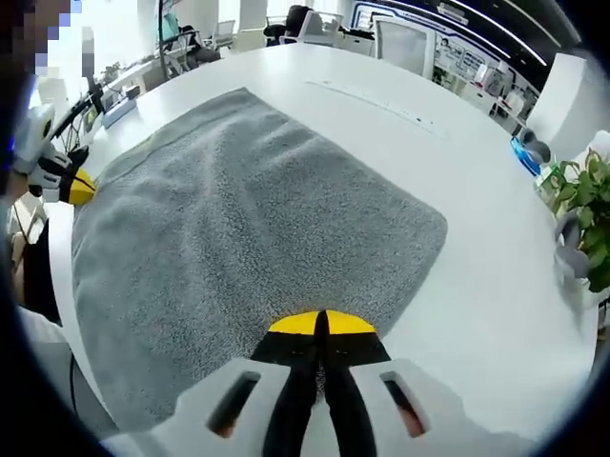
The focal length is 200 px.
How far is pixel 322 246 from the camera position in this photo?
13.6 cm

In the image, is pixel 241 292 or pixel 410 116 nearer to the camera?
pixel 241 292

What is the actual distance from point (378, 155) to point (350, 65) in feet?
1.608

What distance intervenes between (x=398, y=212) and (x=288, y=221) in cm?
8.7

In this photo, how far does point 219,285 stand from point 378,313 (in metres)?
0.102

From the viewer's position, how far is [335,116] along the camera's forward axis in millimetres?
256

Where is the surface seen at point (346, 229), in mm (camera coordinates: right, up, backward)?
(22, -5, -143)

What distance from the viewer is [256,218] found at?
5.59 inches

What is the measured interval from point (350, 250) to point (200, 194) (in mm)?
128

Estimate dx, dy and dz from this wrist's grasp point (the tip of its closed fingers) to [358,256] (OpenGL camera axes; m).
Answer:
(0.018, 0.033, -0.005)

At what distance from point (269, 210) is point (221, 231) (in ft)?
0.127

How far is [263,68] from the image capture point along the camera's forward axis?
0.394m

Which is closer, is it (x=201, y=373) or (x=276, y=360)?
(x=276, y=360)

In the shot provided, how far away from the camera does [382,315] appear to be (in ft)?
0.367

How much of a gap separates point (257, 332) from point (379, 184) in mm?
149

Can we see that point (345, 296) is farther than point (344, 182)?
No

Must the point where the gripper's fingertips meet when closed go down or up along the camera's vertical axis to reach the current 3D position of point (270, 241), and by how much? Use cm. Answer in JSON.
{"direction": "up", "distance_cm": 4.3}

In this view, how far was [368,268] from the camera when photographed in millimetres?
129

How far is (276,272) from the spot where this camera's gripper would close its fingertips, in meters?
0.043

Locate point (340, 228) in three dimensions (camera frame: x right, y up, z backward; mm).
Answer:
(18, -4, -143)

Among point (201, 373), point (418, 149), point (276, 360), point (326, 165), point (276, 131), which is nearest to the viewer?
point (276, 360)

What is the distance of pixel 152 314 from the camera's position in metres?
0.096

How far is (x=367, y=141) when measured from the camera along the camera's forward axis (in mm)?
229

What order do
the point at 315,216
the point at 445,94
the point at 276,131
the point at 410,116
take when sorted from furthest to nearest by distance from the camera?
the point at 445,94
the point at 410,116
the point at 276,131
the point at 315,216

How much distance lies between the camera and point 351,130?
0.782ft

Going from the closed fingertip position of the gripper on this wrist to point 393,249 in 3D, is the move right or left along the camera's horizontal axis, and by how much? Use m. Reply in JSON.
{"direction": "right", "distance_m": 0.044}

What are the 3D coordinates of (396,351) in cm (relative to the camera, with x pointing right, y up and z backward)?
(5.6, -8.8, -10.9)
